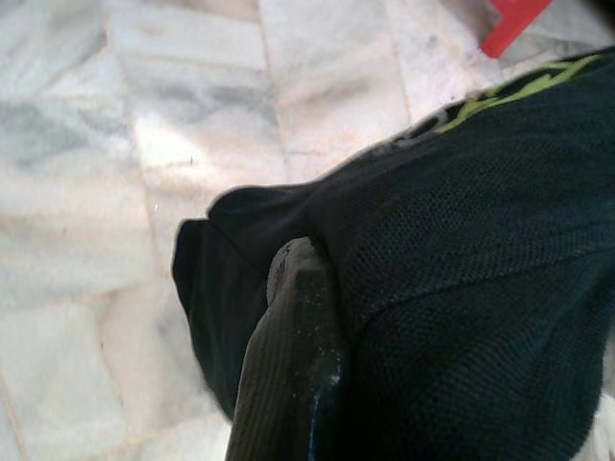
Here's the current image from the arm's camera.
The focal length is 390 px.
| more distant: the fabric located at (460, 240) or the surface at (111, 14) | the surface at (111, 14) |
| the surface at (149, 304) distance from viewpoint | 25.8 in |
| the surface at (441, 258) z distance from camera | 2.7 in |
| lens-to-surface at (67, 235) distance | 25.2 in |
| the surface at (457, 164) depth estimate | 3.3 in |
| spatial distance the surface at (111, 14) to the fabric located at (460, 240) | 34.4 in |
